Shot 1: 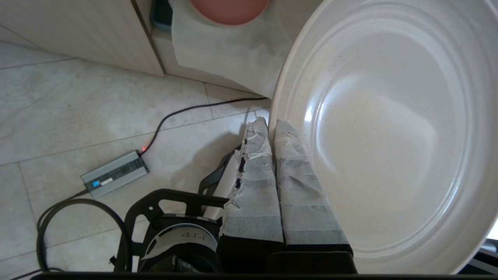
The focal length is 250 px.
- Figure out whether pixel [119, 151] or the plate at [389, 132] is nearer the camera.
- The plate at [389, 132]
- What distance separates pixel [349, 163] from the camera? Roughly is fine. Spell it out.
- Seventeen centimetres
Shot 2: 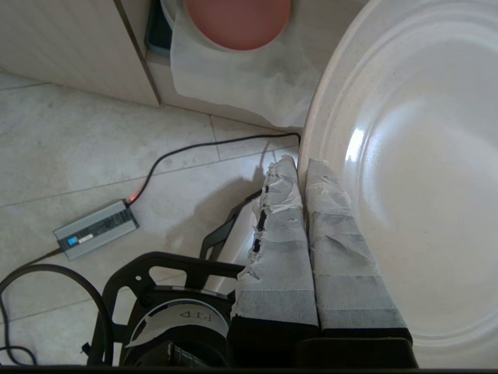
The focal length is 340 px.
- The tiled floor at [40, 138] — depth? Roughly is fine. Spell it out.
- One hundred eight centimetres
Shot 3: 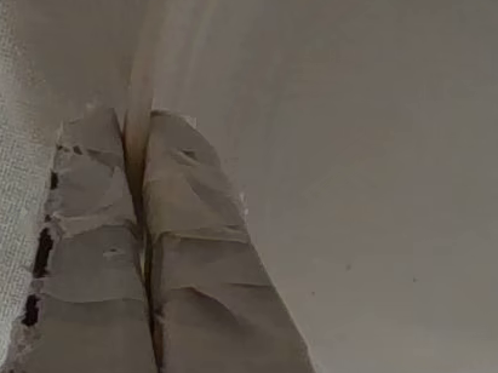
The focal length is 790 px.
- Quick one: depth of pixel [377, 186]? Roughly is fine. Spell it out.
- Eighteen centimetres
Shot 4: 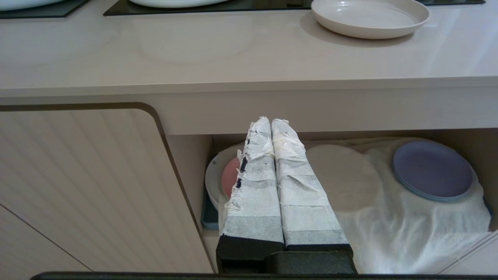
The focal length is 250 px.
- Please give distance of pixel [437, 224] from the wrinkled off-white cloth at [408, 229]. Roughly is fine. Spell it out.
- Eight centimetres
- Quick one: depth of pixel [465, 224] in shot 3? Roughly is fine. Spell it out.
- Twenty centimetres
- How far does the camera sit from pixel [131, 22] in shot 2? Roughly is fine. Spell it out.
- Fifty-two centimetres
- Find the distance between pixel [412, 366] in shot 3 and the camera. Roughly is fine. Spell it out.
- Nineteen centimetres
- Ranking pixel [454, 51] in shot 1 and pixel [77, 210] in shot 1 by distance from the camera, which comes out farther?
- Pixel [77, 210] in shot 1
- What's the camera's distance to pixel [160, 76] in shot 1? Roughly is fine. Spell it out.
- One hundred one centimetres
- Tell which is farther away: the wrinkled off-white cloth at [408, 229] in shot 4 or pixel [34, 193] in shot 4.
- The wrinkled off-white cloth at [408, 229] in shot 4
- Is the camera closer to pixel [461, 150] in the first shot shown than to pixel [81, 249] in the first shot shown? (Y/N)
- Y
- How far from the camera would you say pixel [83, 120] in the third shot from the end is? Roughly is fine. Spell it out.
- One hundred nine centimetres
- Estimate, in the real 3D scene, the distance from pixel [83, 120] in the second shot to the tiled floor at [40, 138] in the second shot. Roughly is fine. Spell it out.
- Fourteen centimetres
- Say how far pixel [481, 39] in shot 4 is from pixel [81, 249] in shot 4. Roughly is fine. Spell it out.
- Ninety-nine centimetres
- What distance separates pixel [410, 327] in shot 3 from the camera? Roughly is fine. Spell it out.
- Nineteen centimetres
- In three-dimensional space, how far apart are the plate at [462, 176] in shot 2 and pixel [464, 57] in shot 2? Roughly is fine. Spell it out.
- Six centimetres
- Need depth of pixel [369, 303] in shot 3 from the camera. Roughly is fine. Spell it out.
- Nineteen centimetres
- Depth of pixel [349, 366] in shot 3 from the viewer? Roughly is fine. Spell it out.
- Nineteen centimetres
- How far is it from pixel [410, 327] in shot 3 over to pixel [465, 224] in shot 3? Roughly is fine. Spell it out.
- Three centimetres
